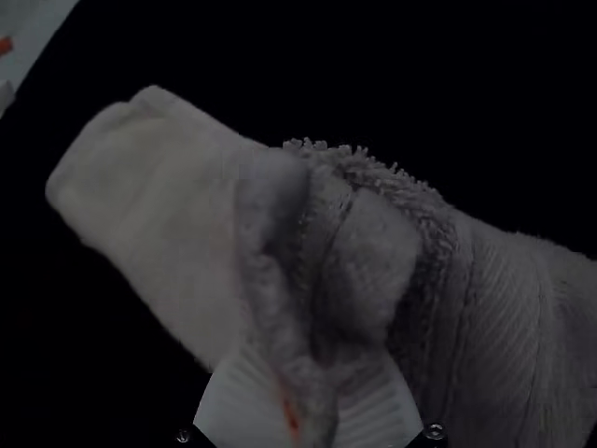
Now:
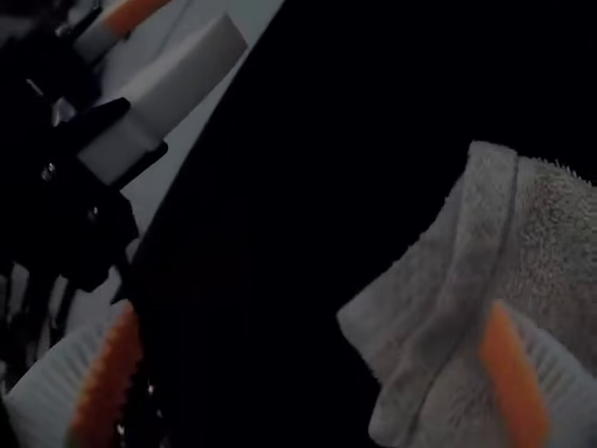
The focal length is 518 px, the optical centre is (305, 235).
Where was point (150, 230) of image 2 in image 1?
out of view
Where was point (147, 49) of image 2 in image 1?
out of view
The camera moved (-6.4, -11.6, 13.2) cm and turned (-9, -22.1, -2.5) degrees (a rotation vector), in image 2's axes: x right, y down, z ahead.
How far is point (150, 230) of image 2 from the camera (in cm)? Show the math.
Match in image 1: out of view, so can't triangulate
Depth ≈ 42.6 cm
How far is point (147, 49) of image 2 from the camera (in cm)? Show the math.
Match in image 1: out of view, so can't triangulate
Depth ≈ 56.7 cm
